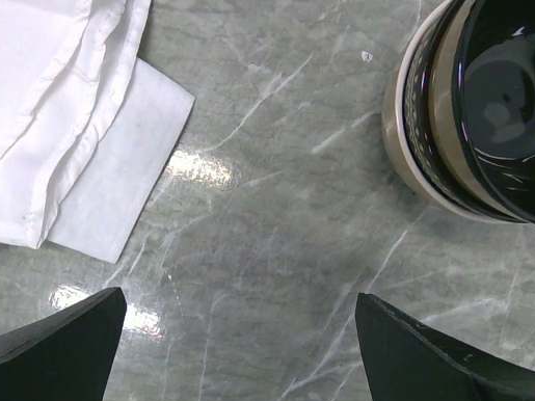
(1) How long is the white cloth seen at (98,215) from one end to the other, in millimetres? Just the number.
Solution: 107
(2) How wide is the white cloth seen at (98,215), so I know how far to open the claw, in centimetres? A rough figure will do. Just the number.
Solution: 4
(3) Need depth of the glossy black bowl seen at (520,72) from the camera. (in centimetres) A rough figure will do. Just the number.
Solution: 19
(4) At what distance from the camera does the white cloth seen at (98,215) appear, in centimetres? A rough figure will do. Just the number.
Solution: 23
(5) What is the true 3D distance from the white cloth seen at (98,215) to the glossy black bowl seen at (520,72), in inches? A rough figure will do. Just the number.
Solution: 9
